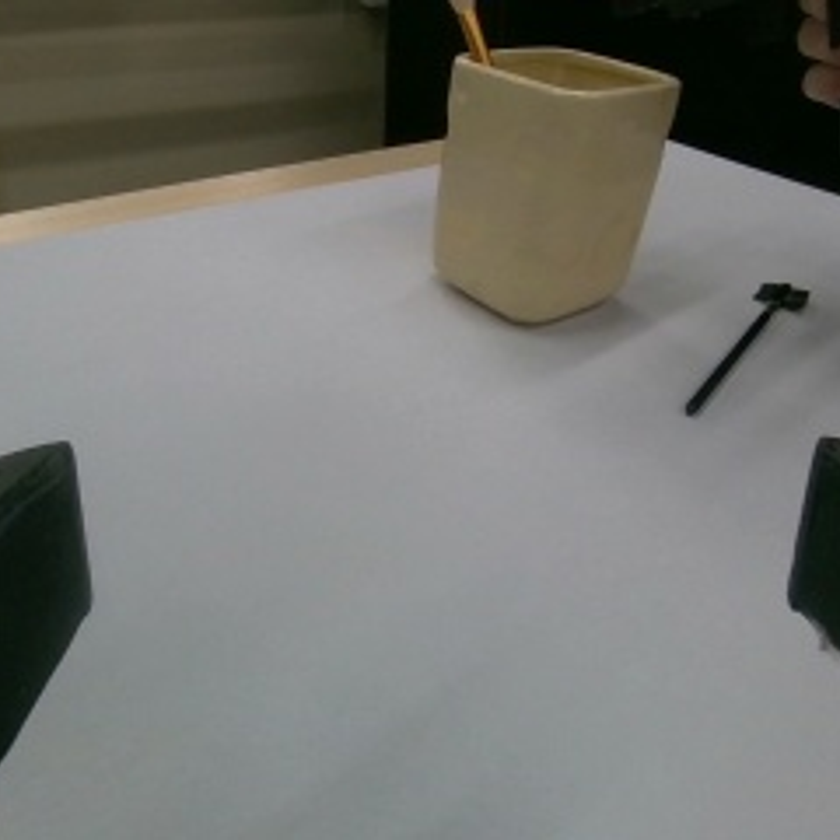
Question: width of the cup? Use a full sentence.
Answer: Width-wise, the cup comes in at 9.9 centimetres.

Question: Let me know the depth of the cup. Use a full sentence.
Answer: The cup appears at a camera distance of 30.8 centimetres.

